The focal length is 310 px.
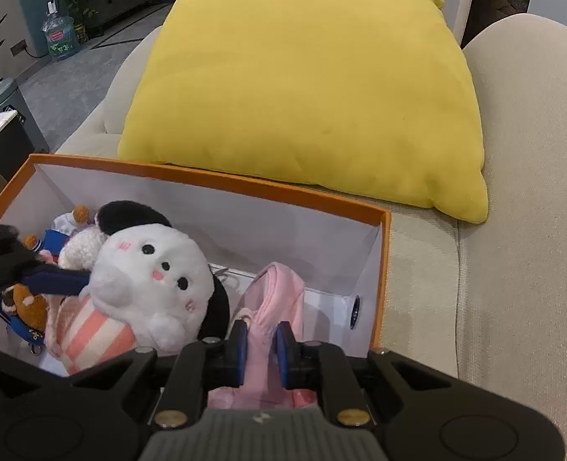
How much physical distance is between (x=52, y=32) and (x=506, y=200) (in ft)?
8.745

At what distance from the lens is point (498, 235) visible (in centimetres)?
26.6

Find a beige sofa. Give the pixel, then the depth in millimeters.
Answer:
[518,224], 242 millimeters

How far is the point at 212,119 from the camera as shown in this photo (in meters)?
0.298

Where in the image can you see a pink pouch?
[275,303]

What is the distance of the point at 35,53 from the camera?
151.9 cm

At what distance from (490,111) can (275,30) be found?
286 mm

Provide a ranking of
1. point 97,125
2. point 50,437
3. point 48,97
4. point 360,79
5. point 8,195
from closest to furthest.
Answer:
point 50,437, point 8,195, point 360,79, point 97,125, point 48,97

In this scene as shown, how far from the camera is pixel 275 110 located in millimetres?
286

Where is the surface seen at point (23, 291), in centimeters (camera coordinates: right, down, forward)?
(-20.0, 4.4, 17.1)

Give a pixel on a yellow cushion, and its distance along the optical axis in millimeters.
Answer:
(310, 91), 282 millimeters

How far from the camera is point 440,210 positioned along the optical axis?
30.3 cm

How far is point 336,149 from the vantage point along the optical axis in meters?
0.287

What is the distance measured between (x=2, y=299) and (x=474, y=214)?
0.456 m

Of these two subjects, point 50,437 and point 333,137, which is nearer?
point 50,437

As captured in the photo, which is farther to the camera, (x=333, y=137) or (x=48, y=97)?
(x=48, y=97)

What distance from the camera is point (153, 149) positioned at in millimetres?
323

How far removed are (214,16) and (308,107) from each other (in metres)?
0.179

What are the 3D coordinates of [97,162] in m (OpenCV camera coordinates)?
(-0.144, -0.055, 0.206)

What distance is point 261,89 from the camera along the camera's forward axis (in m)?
0.288
